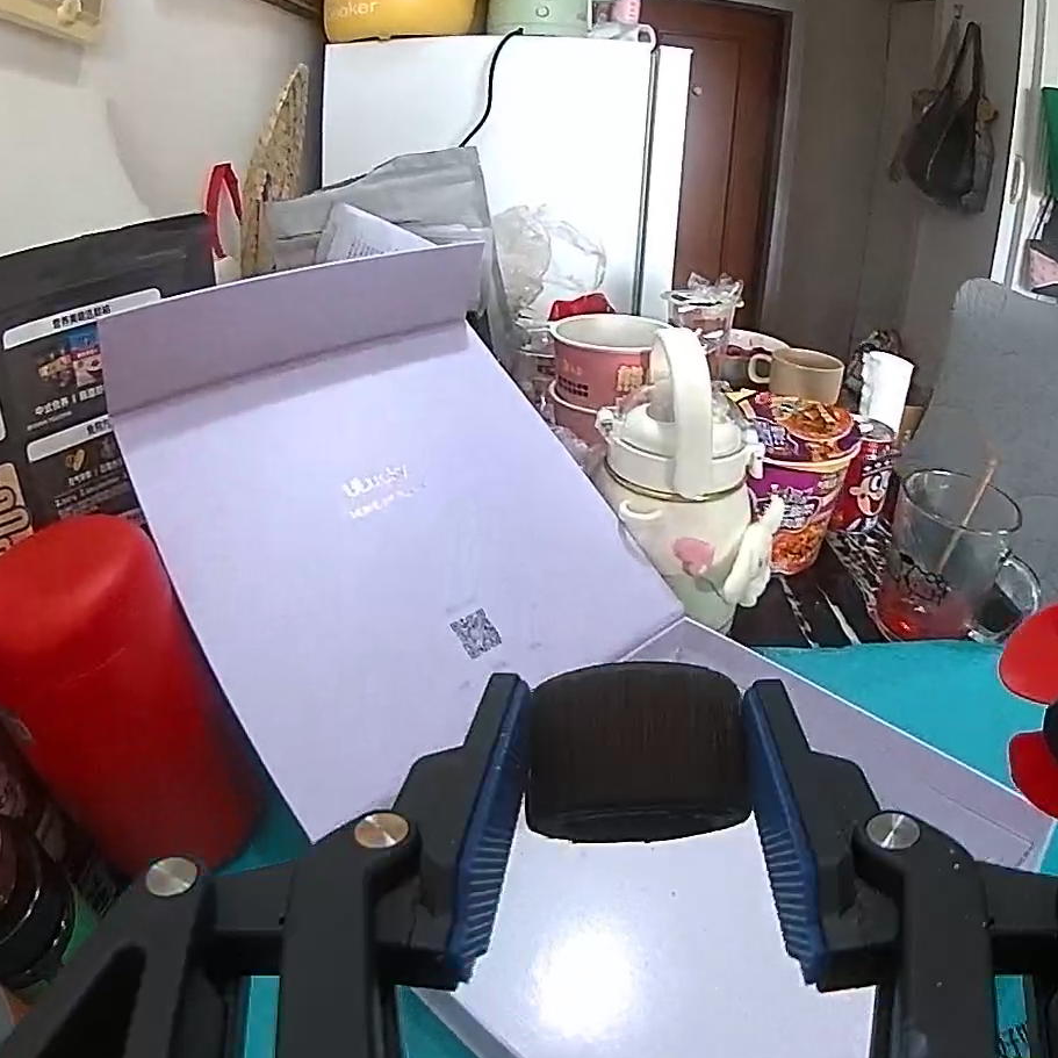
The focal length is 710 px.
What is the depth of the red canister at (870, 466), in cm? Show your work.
True size ≈ 9.7 cm
Endpoints: (853, 531), (882, 423)
Apparent size = √((882 - 853)² + (531 - 423)²) = 112 px
Depth = focal length × true size / apparent size = 710 × 9.7 / 112 = 61.5 cm
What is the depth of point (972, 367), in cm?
88.0
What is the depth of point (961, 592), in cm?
42.3
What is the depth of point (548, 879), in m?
0.285
